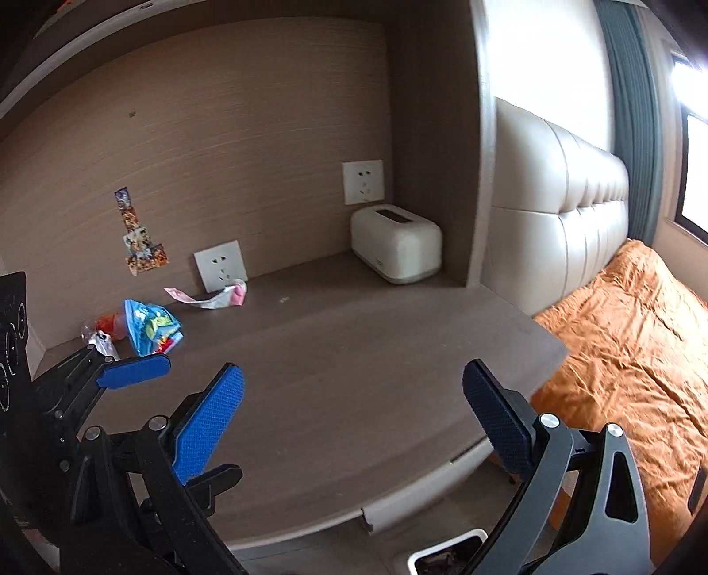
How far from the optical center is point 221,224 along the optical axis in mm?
427

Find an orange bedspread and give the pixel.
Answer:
(632, 335)

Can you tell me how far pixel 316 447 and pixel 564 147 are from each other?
2.877 ft

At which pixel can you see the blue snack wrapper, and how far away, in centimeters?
[150,327], 30.4 centimeters

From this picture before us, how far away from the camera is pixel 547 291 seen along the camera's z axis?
2.023 ft

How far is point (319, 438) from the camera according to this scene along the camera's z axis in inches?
9.11

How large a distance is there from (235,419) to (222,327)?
17.0 centimetres

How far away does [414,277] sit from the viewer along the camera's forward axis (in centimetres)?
44.0

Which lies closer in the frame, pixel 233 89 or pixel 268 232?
pixel 233 89

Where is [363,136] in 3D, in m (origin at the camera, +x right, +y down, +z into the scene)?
(0.020, -0.294, 0.457)

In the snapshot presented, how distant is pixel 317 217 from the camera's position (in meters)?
0.501

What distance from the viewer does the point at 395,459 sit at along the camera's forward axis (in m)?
0.209

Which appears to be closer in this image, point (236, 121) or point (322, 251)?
point (236, 121)

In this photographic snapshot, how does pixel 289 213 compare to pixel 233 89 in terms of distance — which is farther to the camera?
pixel 289 213

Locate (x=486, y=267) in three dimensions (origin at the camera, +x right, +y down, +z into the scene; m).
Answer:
(0.322, -0.056, 0.601)

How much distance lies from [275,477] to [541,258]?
698 millimetres

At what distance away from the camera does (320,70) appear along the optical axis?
0.357m

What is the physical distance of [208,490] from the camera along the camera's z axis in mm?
83

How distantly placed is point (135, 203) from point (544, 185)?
0.852 m
